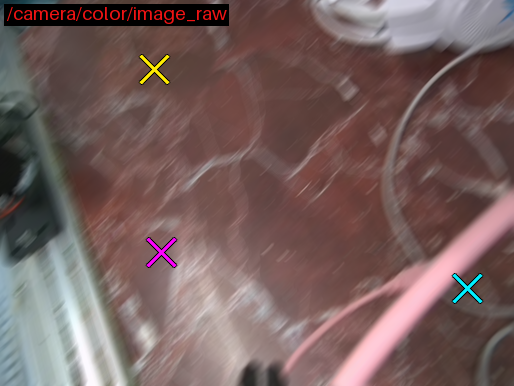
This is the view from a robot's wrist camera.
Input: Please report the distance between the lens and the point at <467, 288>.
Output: 0.218 m
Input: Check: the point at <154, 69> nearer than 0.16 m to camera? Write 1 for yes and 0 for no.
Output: 0
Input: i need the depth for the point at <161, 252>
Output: 0.300 m
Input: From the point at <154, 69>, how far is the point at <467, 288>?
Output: 0.382 m
